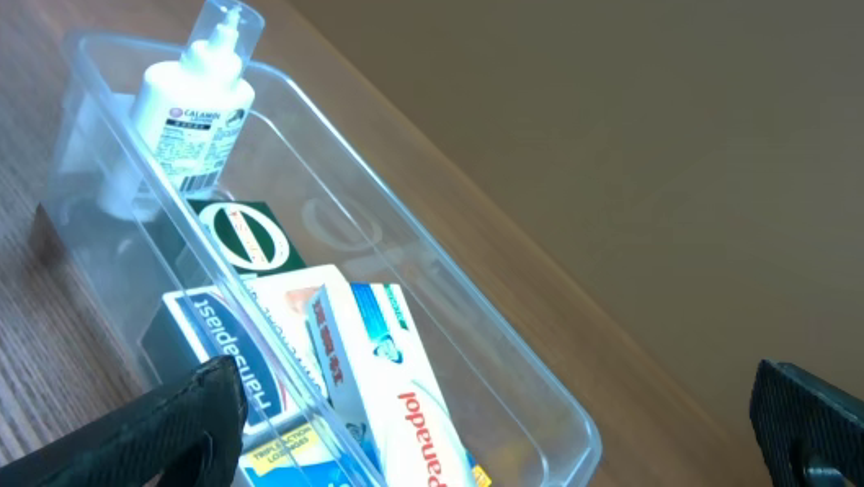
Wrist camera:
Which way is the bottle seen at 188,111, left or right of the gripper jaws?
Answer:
From what I can see, left.
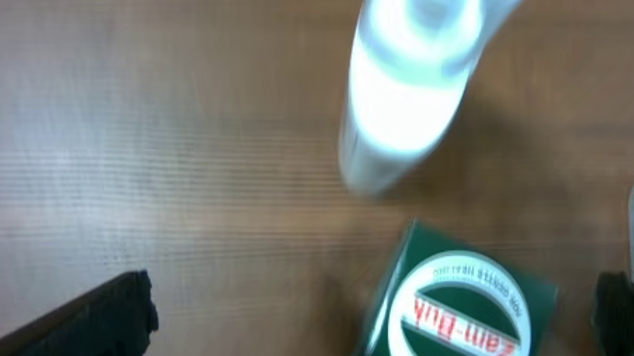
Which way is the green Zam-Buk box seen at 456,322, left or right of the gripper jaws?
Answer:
From what I can see, right.
